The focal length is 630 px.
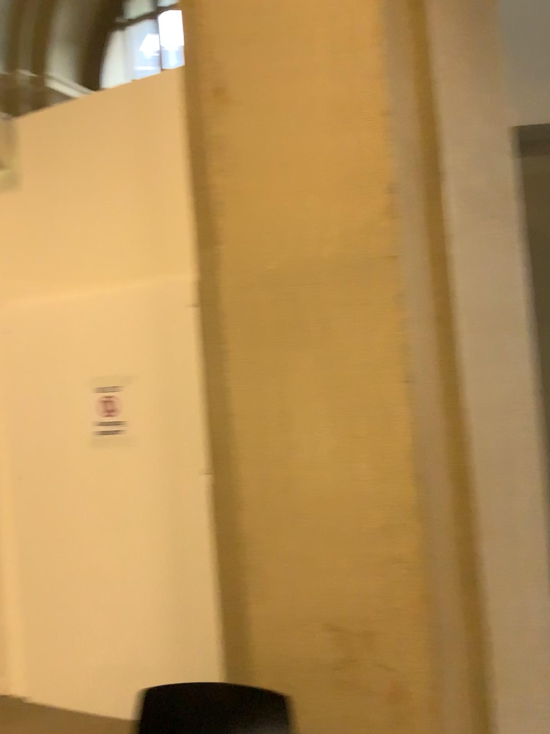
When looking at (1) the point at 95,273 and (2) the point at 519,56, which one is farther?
(2) the point at 519,56

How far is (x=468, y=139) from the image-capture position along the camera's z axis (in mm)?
1874

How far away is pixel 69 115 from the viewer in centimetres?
329

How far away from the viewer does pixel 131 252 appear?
313 centimetres

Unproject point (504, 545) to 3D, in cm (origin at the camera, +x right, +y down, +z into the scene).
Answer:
(67, 52, 183)

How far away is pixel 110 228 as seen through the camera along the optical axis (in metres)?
3.18

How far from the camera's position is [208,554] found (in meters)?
2.89

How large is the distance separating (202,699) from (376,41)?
1746 mm

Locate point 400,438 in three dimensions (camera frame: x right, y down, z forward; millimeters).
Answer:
(320, 182, 1605)

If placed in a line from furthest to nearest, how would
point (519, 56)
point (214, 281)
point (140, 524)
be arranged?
point (519, 56)
point (140, 524)
point (214, 281)

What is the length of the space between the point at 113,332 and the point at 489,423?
6.45 ft

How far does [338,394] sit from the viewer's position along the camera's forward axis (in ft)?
5.49

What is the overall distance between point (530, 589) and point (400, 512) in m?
0.72

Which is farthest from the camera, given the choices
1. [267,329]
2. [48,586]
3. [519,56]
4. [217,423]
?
[519,56]

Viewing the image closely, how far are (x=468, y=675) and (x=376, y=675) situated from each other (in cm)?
26

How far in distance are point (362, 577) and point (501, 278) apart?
1.03 metres

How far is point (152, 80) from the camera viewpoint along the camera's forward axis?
308 cm

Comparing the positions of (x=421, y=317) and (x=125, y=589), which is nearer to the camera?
(x=421, y=317)

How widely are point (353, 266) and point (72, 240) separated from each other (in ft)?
6.88

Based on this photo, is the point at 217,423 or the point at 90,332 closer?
the point at 217,423

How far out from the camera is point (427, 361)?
165 cm

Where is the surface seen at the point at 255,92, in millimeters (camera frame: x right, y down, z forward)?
(-54, -774, 1770)

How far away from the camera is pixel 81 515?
3.22 m
